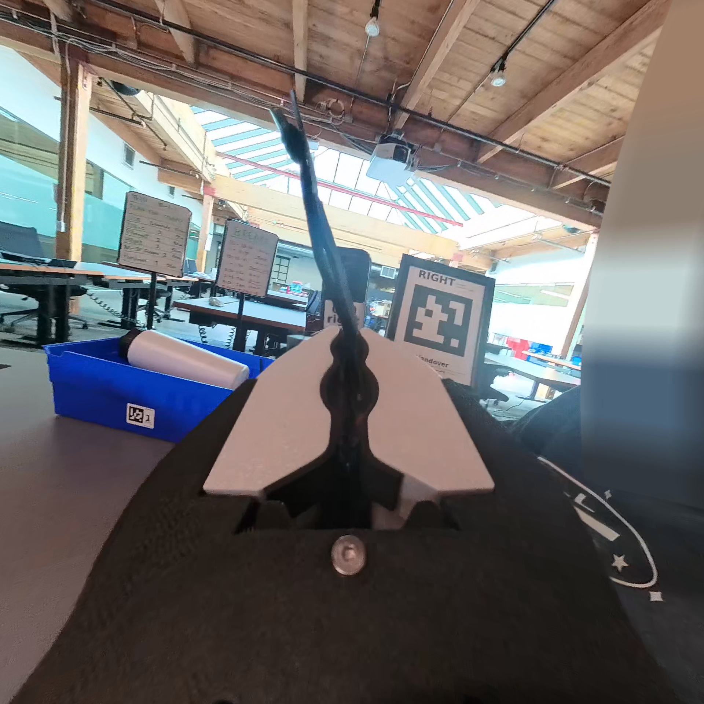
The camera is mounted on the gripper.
Query: Pixel x=56, y=11 is how far from the camera, in meters?
Result: Pixel x=56, y=11 sits about 3.03 metres away.
Query: Is the grey table at x=57, y=495 more remote from the camera than the blue bin at x=95, y=384? Answer yes or no.
Result: No.
Query: What's the z-distance of the white bottle at x=183, y=360 from the camera, in meters?
Result: Close to 0.50 metres.
Query: Given pixel x=129, y=452 and pixel x=79, y=239, return the one farther from the camera.
Result: Pixel x=79, y=239 is further.
Query: Is it the case that pixel x=383, y=6 is closer to the camera than pixel x=144, y=310? Answer yes or no.
Result: Yes.
